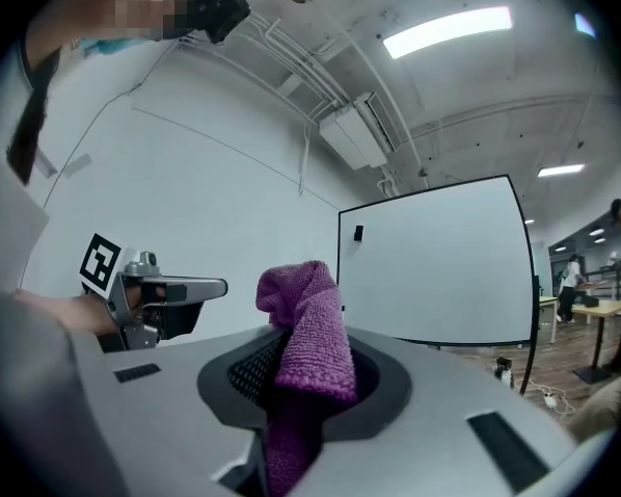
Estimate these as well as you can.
**Question:** Find the difference in distance from the camera, point 346,181 versus point 267,122. Use feet.
**Answer:** About 3.4 feet

**Question:** I need to know which of point 180,286 and point 343,144 is farther from the camera.
**Answer:** Point 343,144

**Question:** What's the camera depth reading for point 324,179 (feet)?
**Answer:** About 6.4 feet

**Question:** Which is the far one, point 449,190 or point 293,140?
**Answer:** Point 293,140

**Question:** How far are point 449,190 and point 180,286 from each other (feet)?
**Answer:** About 3.9 feet

